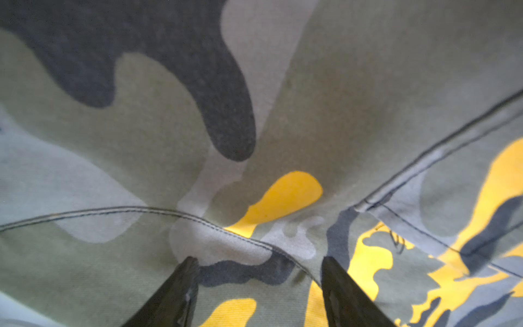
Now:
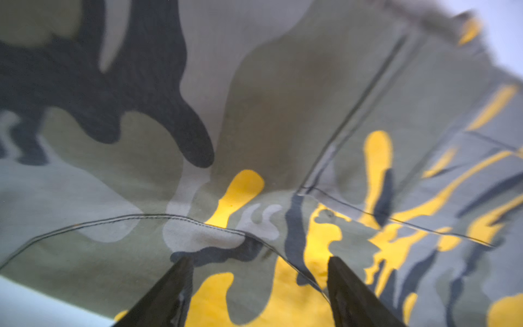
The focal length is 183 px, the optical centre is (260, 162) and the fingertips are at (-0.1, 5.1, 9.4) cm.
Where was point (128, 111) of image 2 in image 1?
[129, 51]
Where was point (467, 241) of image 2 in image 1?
out of view
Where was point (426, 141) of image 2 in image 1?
out of view
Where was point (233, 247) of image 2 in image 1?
[256, 264]
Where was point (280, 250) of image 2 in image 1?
[315, 273]
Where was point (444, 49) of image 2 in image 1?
out of view
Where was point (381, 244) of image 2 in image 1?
[443, 281]
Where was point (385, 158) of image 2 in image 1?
[519, 182]
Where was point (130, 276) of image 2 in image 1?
[120, 292]
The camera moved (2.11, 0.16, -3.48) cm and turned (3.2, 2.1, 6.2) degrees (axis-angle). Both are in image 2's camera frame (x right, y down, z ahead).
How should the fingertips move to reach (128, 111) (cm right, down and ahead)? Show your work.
In image 1: (129, 51)
Lens distortion: small
Without the rotation = (129, 51) rotated by (-3.2, -2.1, -6.2) degrees = (112, 77)
Parallax in y = 77 − 111 = -34 px
Pixels from centre = 77 − 162 = -85 px
Depth = (focal length × move down − pixels from centre × move ahead) / parallax = (183 × 0.16 − (-85) × (-3.48)) / (-34) = (29.28 − 295.8) / (-34) = -266.52 / (-34) = 7.8 cm
Right of the camera = (x − centre x) × depth / focal length = (128 − 260) × 7.8 / 183 = -5.6 cm
Down from the camera = (y − centre y) × depth / focal length = (111 − 162) × 7.8 / 183 = -2.2 cm
Offset = (right, down, depth) − fingertips = (-5.6, -2.2, 7.8) − (-0.1, 5.1, 9.4) = (-5.5, -7.3, -1.6) cm
Between the fingers? no
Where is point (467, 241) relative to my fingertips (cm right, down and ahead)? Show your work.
In image 1: out of view, so can't triangulate
Depth by eye ≈ 16.7 cm
Right of the camera ≈ 19.0 cm
Down from the camera ≈ 6.7 cm
Offset = (right, down, depth) − fingertips = (19.0, 6.7, 16.7) − (-0.1, 5.1, 9.4) = (19.1, 1.6, 7.3) cm
Between the fingers? no
